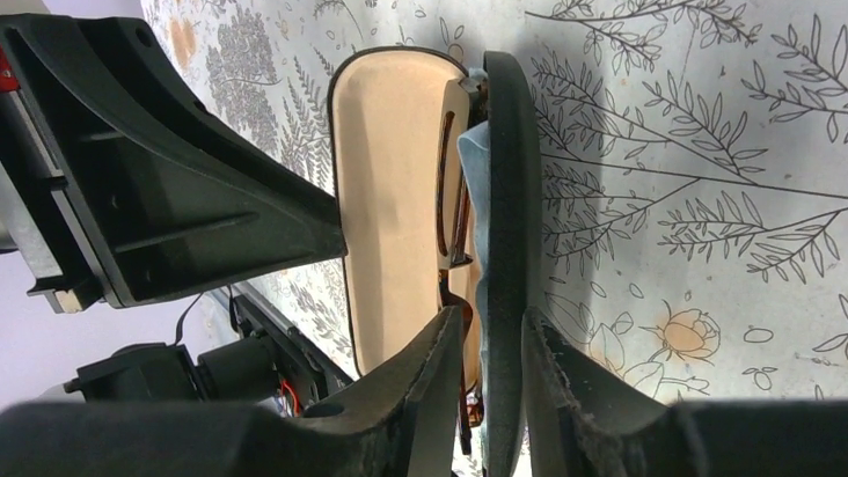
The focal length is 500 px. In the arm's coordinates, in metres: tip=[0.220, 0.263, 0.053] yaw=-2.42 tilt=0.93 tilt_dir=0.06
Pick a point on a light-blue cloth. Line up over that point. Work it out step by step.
Light-blue cloth: pixel (473, 141)
Where the gripper would land: (590, 270)
Offset right in the picture ≈ -0.019 m
Offset up in the picture ≈ 0.048 m
Picture right, in the arm's axes = (cos(yaw), sin(yaw)) = (cos(-2.42), sin(-2.42)) = (-0.751, -0.661)
Picture up, in the arm's axes = (-sin(yaw), cos(yaw)) = (0.661, -0.751)
Move = offset right × picture right + offset up × picture up = -0.019 × (-0.751, -0.661) + 0.048 × (0.661, -0.751) = (0.046, -0.023) m
New position = tip + move = (0.220, 0.263) + (0.046, -0.023) = (0.266, 0.240) m
Distance to move = √(0.046² + (-0.023)²) = 0.051 m
Lined up before moving (within 0.02 m)? 0.051 ≥ 0.02, so no
